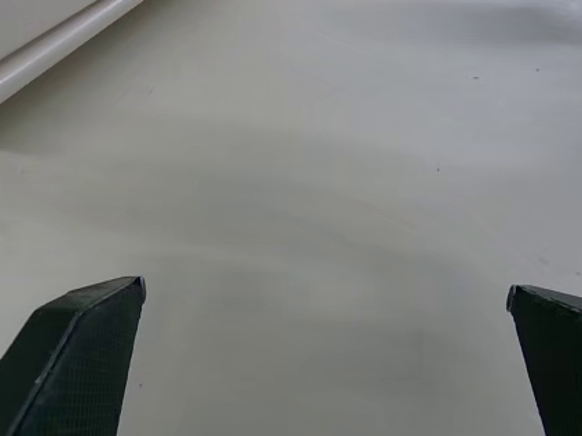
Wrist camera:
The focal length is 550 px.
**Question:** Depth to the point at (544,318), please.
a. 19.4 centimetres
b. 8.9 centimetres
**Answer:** b.

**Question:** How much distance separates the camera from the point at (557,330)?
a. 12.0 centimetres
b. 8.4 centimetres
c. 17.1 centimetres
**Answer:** b.

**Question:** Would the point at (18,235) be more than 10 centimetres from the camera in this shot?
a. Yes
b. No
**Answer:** a.

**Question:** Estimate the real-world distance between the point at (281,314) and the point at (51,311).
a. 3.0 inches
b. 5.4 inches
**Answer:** a.

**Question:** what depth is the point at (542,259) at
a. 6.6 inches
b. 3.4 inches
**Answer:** a.

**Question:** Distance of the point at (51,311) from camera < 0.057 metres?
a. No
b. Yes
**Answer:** a.

